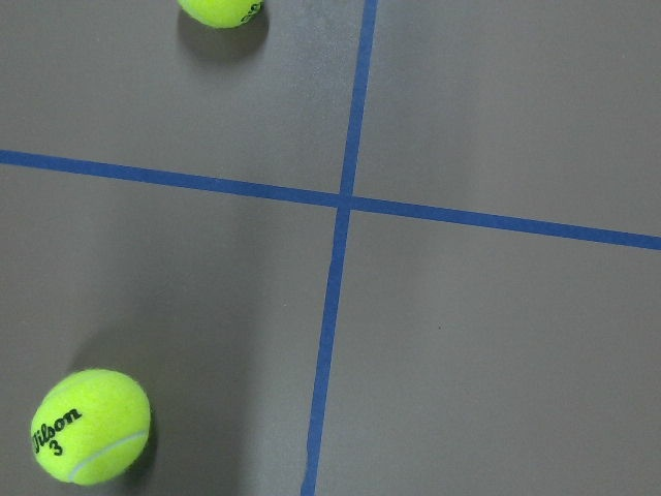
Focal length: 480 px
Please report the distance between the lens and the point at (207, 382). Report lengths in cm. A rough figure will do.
Looks like 35cm.

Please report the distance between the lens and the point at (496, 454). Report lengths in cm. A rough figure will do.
Looks like 35cm.

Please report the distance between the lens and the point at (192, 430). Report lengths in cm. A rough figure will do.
Looks like 34cm.

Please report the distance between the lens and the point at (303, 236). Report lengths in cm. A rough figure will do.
Looks like 35cm.

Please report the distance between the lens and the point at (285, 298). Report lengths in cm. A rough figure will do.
Looks like 35cm.

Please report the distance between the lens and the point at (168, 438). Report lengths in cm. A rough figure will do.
Looks like 34cm.

